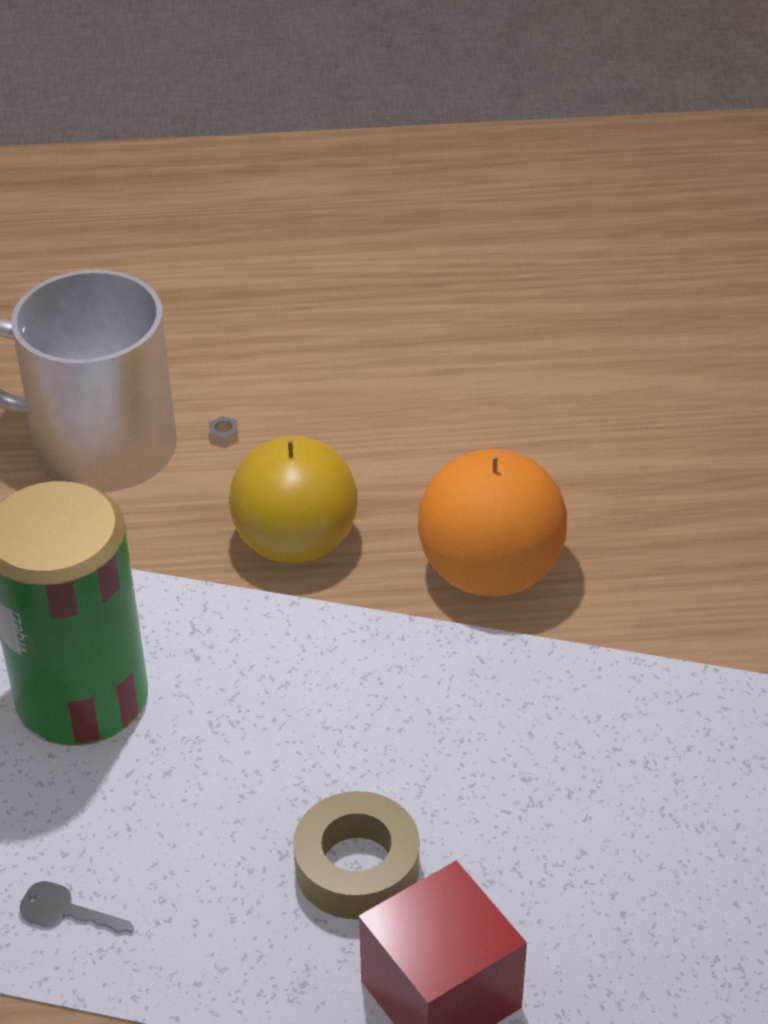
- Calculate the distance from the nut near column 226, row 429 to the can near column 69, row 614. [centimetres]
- About 25.7 cm.
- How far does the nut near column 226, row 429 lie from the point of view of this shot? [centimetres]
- About 109.3 cm.
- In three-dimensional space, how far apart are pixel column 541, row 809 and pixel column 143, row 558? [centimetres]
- About 26.5 cm.
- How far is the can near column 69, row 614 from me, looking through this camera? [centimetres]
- About 85.9 cm.
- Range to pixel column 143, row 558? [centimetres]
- About 102.2 cm.
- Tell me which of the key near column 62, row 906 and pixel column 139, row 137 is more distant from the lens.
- Pixel column 139, row 137.
